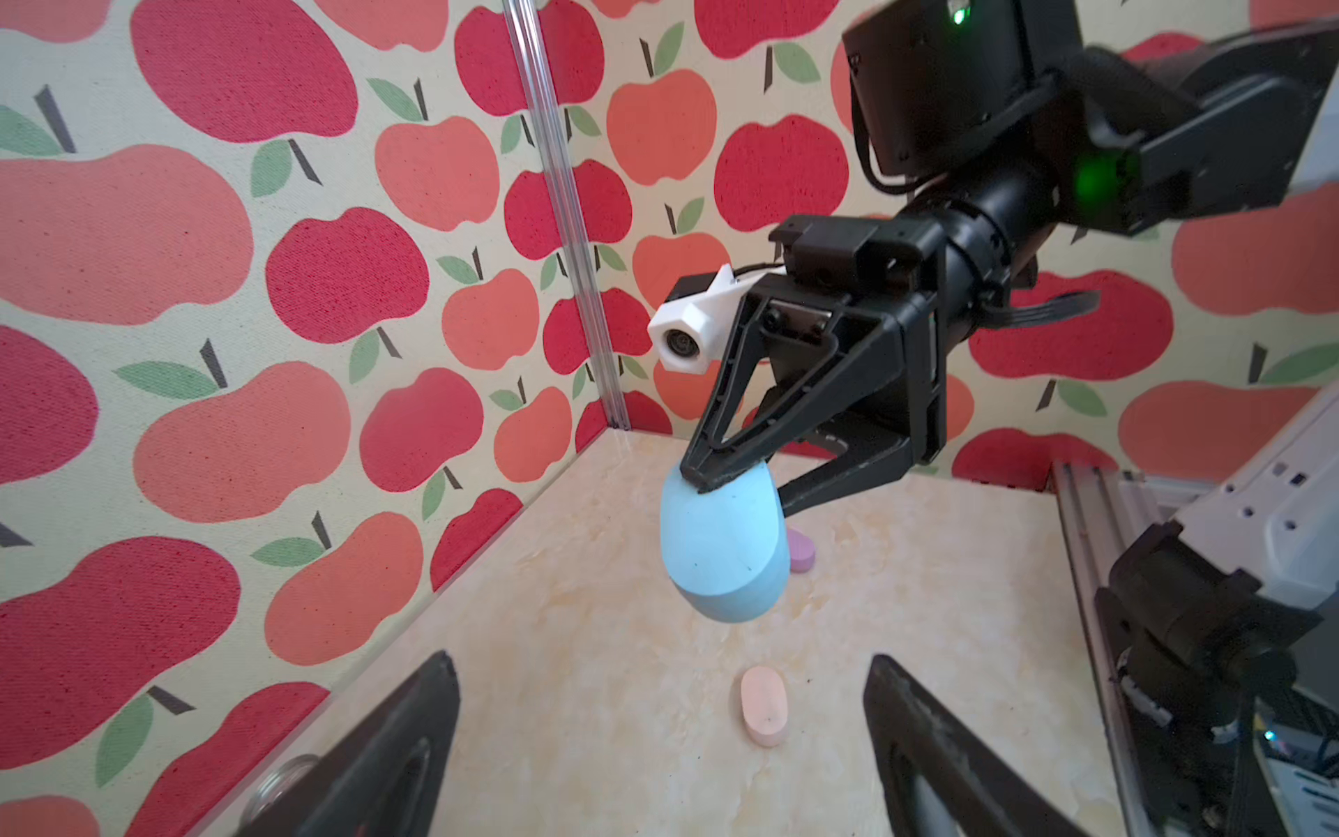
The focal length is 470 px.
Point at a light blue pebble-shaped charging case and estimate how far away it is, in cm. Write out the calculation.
Pixel: (722, 530)
Endpoints: (661, 545), (787, 541)
Size in pixels = √((787 − 661)² + (545 − 541)²) = 126 px
Physical size ≈ 3.8 cm
Depth = focal length × physical size ÷ size in pixels = 470 × 3.8 ÷ 126 = 14.2 cm
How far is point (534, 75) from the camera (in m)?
0.736
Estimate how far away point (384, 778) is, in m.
0.071
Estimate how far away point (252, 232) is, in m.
0.489
